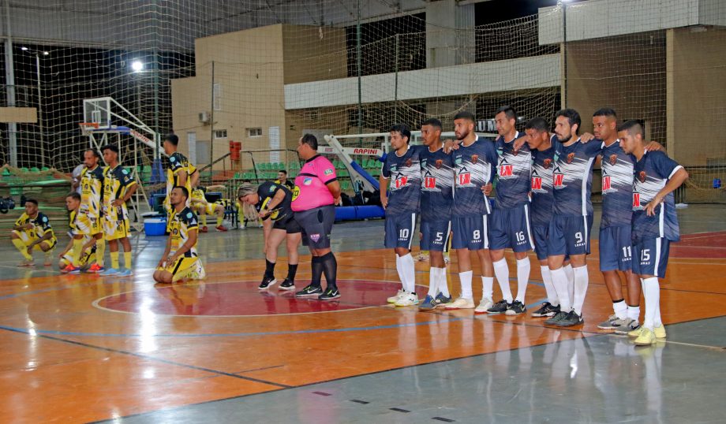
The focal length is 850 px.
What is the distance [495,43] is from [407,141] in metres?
28.7

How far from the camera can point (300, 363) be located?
22.2 ft

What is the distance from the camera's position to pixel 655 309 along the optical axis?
7445 mm

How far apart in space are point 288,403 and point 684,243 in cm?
1318

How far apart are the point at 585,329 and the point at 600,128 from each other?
75.3 inches

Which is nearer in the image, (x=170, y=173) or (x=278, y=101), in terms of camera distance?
(x=170, y=173)

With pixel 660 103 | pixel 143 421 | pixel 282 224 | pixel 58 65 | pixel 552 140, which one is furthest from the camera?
pixel 58 65

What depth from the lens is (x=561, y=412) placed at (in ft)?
16.8

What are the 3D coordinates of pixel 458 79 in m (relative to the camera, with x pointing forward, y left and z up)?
(35.38, -3.99, 5.50)

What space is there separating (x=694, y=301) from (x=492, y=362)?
157 inches

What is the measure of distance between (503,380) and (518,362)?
2.01ft

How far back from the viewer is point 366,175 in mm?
28562

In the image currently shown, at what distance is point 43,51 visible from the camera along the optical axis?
4041 centimetres

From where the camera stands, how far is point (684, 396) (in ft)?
18.0

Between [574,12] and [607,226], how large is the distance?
26517 mm

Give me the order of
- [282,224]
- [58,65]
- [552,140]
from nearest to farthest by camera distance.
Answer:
[552,140] < [282,224] < [58,65]

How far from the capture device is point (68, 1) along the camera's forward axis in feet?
116

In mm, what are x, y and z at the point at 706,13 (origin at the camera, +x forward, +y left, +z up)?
(30359, -12274, 7116)

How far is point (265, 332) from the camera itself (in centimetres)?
829

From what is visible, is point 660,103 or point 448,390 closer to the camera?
point 448,390

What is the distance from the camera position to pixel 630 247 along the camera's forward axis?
7.84 metres

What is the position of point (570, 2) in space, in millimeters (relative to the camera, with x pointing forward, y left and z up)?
(33094, -8095, 8157)
